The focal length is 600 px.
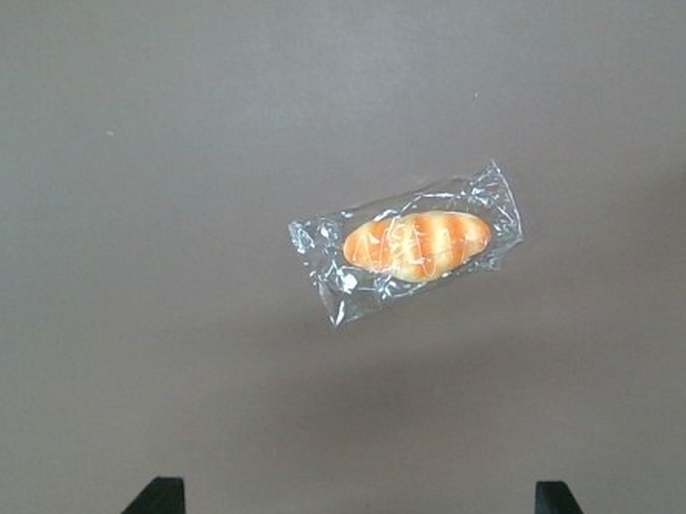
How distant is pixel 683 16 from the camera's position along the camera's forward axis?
49.8 cm

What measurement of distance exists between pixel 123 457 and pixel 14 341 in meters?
0.15

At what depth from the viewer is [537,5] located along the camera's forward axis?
1.654 ft

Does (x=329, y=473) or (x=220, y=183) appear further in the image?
(x=329, y=473)

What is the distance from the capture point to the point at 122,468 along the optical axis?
23.41 inches

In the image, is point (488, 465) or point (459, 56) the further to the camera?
point (488, 465)

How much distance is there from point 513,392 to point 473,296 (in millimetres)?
104

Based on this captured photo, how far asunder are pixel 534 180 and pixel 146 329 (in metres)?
0.38

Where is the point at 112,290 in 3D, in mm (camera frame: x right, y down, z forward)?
(-209, 31, 566)

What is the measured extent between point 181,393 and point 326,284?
177mm

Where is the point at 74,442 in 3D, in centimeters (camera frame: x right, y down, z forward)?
(-25.7, 17.9, 59.3)

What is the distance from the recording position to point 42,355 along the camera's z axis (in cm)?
58.0

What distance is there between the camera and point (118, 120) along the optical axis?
1.777ft

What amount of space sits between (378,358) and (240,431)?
15.2 centimetres

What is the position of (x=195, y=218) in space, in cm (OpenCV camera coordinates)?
(-13.1, -3.4, 55.1)

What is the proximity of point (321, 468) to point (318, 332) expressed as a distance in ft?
0.46

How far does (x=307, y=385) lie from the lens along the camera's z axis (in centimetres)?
56.9

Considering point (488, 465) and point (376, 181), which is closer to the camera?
point (376, 181)

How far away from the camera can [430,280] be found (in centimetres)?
53.8

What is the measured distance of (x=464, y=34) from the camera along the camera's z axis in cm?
51.3

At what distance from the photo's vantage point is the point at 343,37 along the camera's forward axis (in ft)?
1.70
